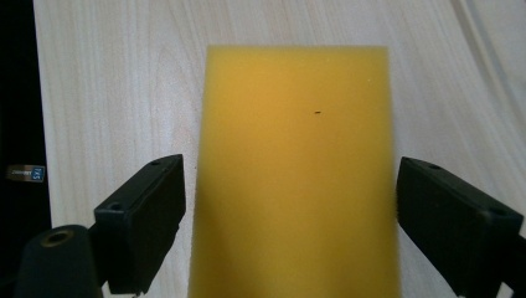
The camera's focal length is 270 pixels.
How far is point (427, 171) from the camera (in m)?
0.076
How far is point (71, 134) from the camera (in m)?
0.137
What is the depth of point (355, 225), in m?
0.090
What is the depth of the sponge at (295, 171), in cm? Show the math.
Real size ≈ 6.3 cm
Opposite edges: (199, 171), (392, 171)
Size in pixels = 392 - 199 = 193 px
Depth = focal length * real size / size in pixels = 270 * 6.3 / 193 = 8.8 cm
